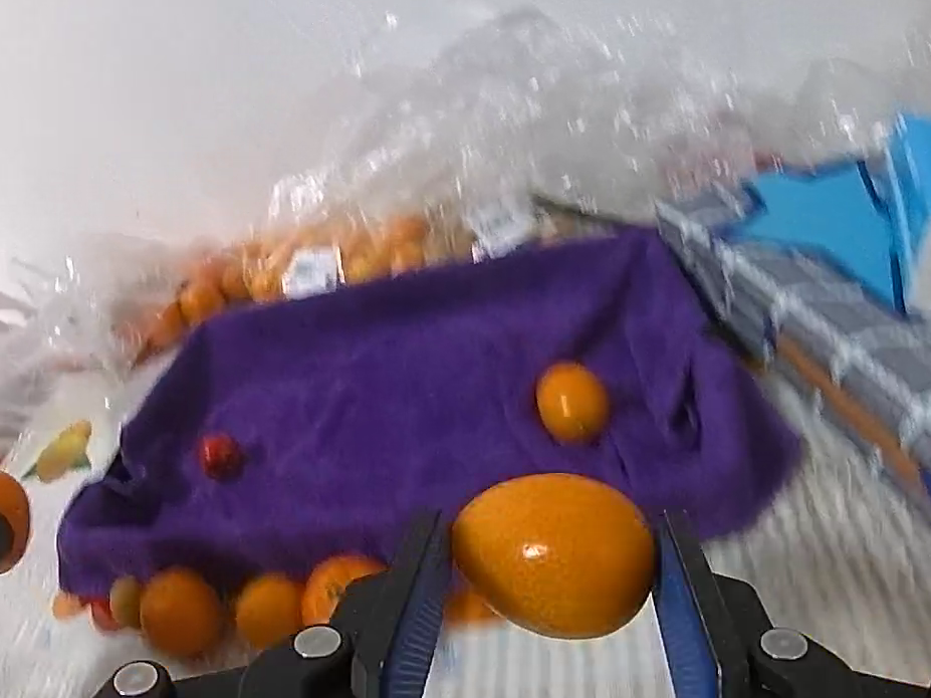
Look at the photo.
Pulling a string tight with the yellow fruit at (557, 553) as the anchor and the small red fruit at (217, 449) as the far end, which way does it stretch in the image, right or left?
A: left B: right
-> A
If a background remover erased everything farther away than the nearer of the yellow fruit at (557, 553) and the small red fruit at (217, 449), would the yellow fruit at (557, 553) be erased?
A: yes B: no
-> B
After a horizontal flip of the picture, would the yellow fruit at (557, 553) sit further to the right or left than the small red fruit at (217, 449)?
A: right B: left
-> B
